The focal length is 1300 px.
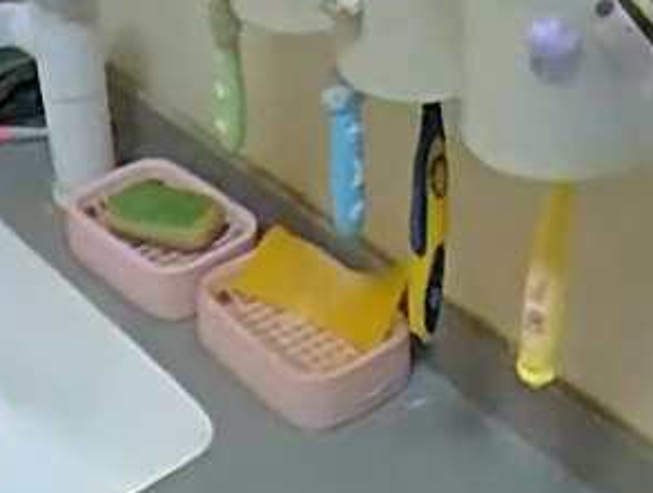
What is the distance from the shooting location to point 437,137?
1.777ft

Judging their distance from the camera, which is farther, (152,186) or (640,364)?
(152,186)

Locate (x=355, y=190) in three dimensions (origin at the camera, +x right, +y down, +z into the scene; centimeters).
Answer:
(1.3, -2.6, 60.5)

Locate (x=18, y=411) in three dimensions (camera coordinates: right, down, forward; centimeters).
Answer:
(-22.6, 12.1, 94.8)

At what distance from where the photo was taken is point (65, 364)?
93.8cm

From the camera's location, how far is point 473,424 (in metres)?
0.73

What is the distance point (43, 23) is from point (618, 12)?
1.710 feet

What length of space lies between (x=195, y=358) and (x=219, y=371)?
0.02 metres

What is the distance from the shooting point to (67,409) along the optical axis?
3.058 feet

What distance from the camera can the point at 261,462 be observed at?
2.385 feet

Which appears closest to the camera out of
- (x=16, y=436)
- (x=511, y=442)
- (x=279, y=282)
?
(x=511, y=442)

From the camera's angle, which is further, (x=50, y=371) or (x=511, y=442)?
(x=50, y=371)

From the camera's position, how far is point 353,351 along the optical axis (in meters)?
0.75

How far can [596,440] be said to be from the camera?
695 millimetres

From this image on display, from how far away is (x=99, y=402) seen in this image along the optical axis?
36.29 inches

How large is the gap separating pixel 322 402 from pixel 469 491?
0.10 m

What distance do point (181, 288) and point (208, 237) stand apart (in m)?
0.04

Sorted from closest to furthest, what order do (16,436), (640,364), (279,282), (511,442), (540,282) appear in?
(540,282)
(640,364)
(511,442)
(279,282)
(16,436)

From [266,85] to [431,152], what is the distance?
21.7cm

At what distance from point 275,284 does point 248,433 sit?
0.10 meters

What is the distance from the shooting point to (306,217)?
813 mm

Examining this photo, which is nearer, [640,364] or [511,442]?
[640,364]

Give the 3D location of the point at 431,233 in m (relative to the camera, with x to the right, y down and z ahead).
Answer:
(0.046, -0.006, 0.573)
